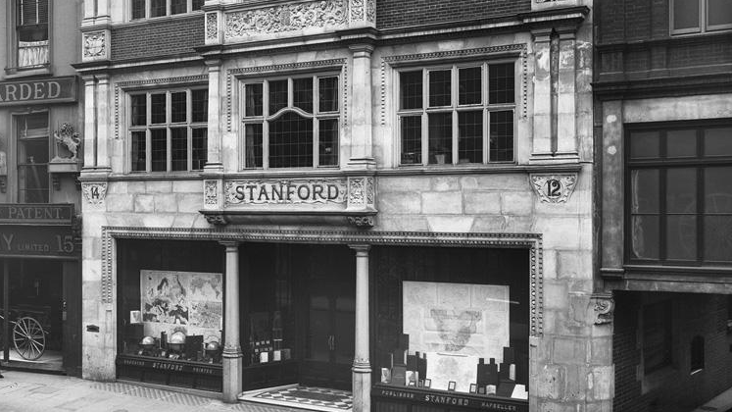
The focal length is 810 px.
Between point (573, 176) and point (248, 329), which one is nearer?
point (573, 176)

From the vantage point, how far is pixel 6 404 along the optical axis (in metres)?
17.1

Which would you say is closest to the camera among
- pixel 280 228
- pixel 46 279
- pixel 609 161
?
pixel 609 161

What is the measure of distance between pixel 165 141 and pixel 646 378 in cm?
1190

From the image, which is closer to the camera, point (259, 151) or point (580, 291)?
point (580, 291)

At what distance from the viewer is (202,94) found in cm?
1878

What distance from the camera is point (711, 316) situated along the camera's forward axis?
1965 centimetres

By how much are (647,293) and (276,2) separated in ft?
31.7

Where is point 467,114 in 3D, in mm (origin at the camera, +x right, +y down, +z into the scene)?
(1982, -1785, 15899)

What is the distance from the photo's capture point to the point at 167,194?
18.8m

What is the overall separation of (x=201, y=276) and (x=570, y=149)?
9.24 m

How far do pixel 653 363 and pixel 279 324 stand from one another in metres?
8.26

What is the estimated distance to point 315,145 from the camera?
17.1 m

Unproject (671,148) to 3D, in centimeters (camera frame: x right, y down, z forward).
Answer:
(520, -97, 1405)

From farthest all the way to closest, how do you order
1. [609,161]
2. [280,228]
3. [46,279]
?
1. [46,279]
2. [280,228]
3. [609,161]

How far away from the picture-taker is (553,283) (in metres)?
14.7

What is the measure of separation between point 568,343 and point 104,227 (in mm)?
11389

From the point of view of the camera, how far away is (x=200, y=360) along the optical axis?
18799 mm

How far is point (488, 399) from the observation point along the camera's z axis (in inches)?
607

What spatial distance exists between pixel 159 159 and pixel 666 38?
37.8 ft

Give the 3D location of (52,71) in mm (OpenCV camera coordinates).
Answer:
(-8144, -3503, 20651)

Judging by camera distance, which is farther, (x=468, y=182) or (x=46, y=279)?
(x=46, y=279)

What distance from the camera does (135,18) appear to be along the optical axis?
1957cm
